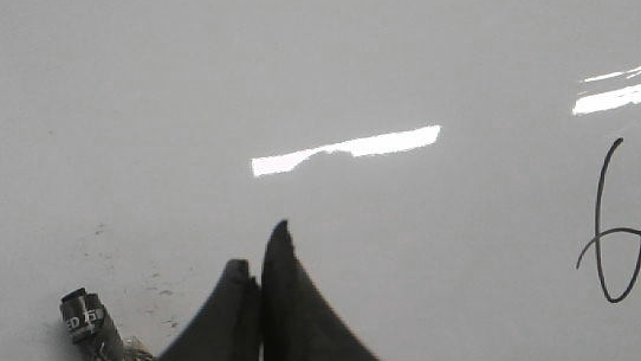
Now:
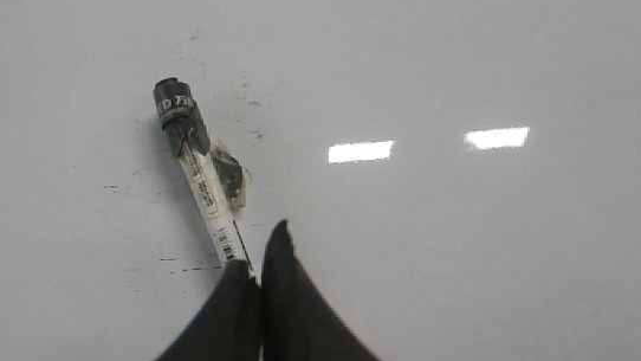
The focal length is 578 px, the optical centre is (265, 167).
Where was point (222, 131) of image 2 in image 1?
[135, 325]
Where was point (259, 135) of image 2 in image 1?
[173, 324]
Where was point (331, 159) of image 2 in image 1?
hidden
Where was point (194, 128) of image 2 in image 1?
[106, 342]
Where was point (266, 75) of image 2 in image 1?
[175, 262]
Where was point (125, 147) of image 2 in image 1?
[36, 353]
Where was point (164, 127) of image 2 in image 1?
[75, 343]
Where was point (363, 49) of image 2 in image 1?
[268, 226]
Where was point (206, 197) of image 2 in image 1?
out of view
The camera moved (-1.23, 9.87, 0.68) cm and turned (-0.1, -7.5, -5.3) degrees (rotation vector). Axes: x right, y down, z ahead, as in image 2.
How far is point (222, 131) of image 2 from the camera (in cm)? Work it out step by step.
In image 1: (135, 325)
Lens distortion: small
Without the rotation = (135, 325) rotated by (0.1, 7.5, 5.3) degrees = (199, 312)
Disparity in y = 312 − 131 = 181 px
Pixels from centre = 312 − 167 = 145 px
Depth = (focal length × move down − pixels from centre × move ahead) / disparity = (578 × 9.87 − 145 × 0.68) / 181 = (5704.86 − 98.6) / 181 = 5606.26 / 181 = 31.0 cm
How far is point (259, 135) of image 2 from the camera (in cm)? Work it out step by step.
In image 1: (173, 324)
Lens distortion: small
Without the rotation = (173, 324) rotated by (0.1, 7.5, 5.3) degrees = (236, 315)
Disparity in y = 315 − 135 = 180 px
Pixels from centre = 315 − 167 = 148 px
Depth = (focal length × move down − pixels from centre × move ahead) / disparity = (578 × 9.87 − 148 × 0.68) / 180 = (5704.86 − 100.64) / 180 = 5604.22 / 180 = 31.1 cm
